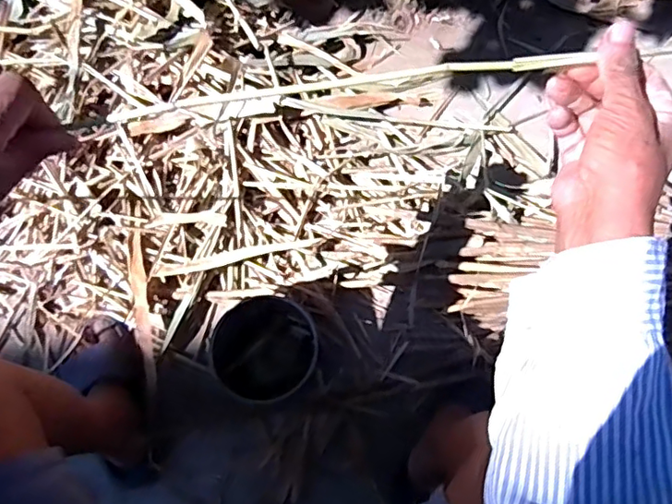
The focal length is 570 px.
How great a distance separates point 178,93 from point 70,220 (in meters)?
0.28

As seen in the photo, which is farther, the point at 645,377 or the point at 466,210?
the point at 466,210

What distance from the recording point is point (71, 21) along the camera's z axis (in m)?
1.03

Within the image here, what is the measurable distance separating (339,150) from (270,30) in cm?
27.5

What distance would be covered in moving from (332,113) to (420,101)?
168 mm

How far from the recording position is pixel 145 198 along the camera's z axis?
3.266ft

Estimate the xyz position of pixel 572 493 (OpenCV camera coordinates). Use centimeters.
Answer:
(13.3, 13.5, 30.9)

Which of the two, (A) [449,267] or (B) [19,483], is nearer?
(B) [19,483]

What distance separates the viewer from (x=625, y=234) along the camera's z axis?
32.3 cm

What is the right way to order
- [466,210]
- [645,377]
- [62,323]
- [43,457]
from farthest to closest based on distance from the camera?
[62,323], [466,210], [43,457], [645,377]

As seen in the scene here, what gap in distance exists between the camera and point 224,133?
0.98 meters

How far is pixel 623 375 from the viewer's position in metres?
0.31

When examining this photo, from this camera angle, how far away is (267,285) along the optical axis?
0.93m

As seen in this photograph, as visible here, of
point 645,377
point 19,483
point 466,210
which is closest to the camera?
point 645,377

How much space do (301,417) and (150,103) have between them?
60.3 centimetres

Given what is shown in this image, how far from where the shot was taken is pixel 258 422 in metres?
0.89

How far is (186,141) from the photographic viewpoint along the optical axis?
998mm

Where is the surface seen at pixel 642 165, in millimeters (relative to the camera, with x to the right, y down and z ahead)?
(181, -51, 324)

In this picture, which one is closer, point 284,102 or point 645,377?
point 645,377

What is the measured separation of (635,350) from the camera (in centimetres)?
31.1

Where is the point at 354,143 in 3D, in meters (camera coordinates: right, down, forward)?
(0.033, -0.197, 1.026)

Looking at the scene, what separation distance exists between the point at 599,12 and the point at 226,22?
73.4cm

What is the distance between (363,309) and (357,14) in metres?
0.61
